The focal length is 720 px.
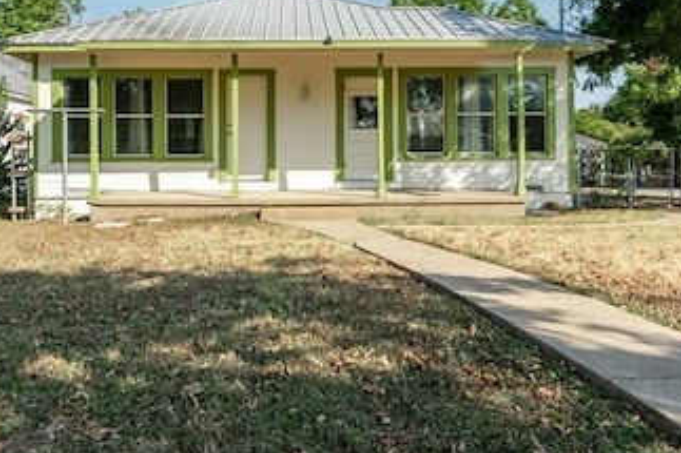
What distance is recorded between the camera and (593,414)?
3.47 metres

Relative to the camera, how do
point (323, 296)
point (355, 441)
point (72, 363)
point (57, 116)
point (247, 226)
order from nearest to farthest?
point (355, 441)
point (72, 363)
point (323, 296)
point (247, 226)
point (57, 116)

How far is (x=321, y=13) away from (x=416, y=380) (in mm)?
11410

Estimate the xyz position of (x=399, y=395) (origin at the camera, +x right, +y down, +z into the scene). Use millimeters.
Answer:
(286, 827, 3716)

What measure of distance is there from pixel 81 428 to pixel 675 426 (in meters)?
2.56

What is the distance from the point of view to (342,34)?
1252 centimetres

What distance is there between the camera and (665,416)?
3295 mm

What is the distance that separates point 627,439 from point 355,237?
648 centimetres

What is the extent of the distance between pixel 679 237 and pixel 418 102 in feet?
18.8

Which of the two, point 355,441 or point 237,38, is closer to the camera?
point 355,441

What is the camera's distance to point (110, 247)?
342 inches

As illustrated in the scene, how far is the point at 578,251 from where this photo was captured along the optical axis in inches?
327

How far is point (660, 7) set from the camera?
13.1m

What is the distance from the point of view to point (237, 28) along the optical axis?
1279 cm

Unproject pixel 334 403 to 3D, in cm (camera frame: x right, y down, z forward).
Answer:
(-4, 84, 359)

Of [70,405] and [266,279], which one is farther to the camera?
[266,279]

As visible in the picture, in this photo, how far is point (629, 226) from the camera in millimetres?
10760

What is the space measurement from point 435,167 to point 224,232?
5.37 m

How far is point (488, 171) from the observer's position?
548 inches

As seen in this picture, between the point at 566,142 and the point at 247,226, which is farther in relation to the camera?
the point at 566,142

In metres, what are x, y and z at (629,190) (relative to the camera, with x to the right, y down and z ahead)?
(5.86, -0.77, 14.98)

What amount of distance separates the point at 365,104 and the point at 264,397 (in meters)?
10.7

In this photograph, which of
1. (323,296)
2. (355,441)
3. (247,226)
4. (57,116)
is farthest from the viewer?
(57,116)
